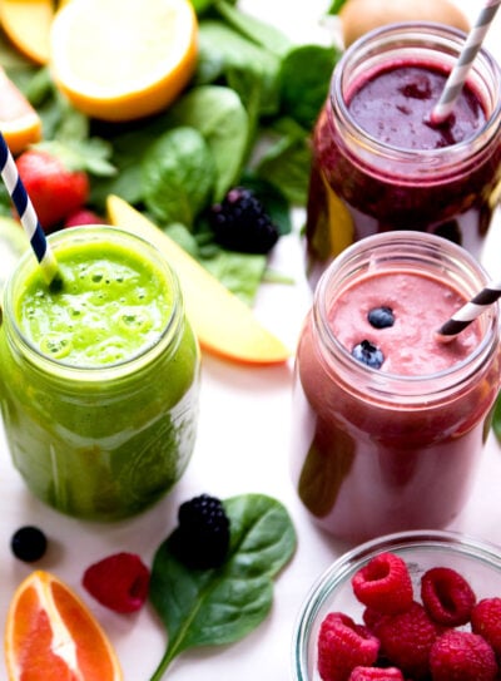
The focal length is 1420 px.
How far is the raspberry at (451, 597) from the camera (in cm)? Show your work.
Edge pixels: (448, 568), (448, 627)
Real size ≈ 2.3 cm
Size in the image = 627 - 568 = 59 px
Depth = focal length * real size / size in the image = 1420 * 2.3 / 59 = 55.4 cm
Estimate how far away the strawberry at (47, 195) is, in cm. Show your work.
Edge pixels: (26, 150), (59, 226)
Real size ≈ 3.9 cm
Size in the image = sqrt((59 - 26)^2 + (226 - 150)^2) = 83 px
Depth = focal length * real size / size in the image = 1420 * 3.9 / 83 = 66.7 cm
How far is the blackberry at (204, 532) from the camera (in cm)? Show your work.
Edge pixels: (202, 494), (202, 571)
Real size ≈ 3.3 cm
Size in the image = 571 - 494 = 77 px
Depth = focal length * real size / size in the image = 1420 * 3.3 / 77 = 60.9 cm
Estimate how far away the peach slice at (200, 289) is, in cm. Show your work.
Edge pixels: (108, 196), (276, 364)
Real size ≈ 11.2 cm
Size in the image = sqrt((276 - 108)^2 + (364 - 196)^2) = 238 px
Depth = focal length * real size / size in the image = 1420 * 11.2 / 238 = 66.8 cm
